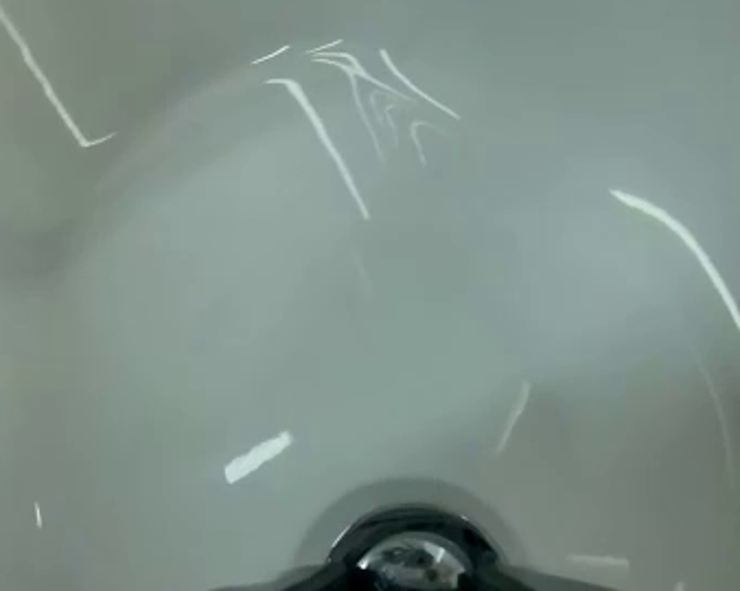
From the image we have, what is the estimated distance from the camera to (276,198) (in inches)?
9.29

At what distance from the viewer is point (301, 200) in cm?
23.0

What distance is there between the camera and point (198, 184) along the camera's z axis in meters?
0.26

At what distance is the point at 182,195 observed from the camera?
26.0cm

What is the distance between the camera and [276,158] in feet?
0.84

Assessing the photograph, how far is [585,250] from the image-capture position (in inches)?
6.73

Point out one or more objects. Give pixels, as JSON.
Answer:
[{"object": "white bathtub", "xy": [636, 224]}, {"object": "chrome drain stopper", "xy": [412, 565]}]

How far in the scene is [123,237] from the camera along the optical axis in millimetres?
256
